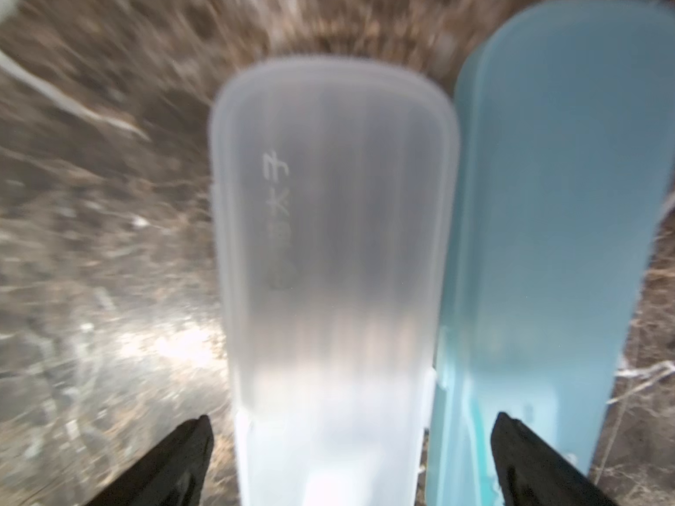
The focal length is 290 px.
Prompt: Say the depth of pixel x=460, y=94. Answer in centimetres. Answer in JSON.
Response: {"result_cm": 10.2}

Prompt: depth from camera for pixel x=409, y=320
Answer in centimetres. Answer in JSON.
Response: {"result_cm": 12.0}

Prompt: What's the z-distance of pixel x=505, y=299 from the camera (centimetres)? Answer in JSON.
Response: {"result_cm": 11.4}

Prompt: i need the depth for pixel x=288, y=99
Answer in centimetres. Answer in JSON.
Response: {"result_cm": 9.9}

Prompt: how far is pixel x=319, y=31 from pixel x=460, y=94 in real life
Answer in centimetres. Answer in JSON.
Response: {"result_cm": 5.1}

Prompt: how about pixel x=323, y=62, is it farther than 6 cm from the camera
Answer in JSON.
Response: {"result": true}

